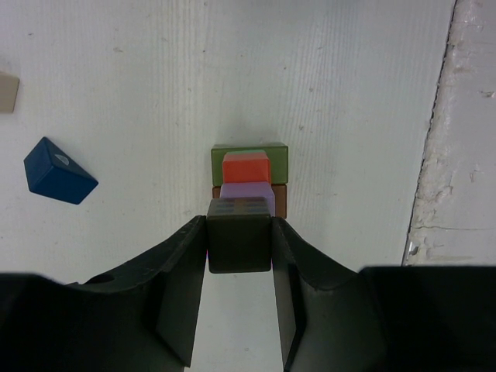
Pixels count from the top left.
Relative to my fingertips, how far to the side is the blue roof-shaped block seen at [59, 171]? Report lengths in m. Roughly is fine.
left by 0.14 m

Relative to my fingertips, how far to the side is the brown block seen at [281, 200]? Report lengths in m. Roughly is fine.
right by 0.03 m

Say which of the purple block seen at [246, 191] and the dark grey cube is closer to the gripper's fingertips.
the dark grey cube

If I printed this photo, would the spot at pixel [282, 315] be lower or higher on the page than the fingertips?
lower

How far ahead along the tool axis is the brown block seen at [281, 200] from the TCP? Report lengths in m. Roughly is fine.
0.07 m

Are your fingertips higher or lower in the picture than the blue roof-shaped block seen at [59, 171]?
lower

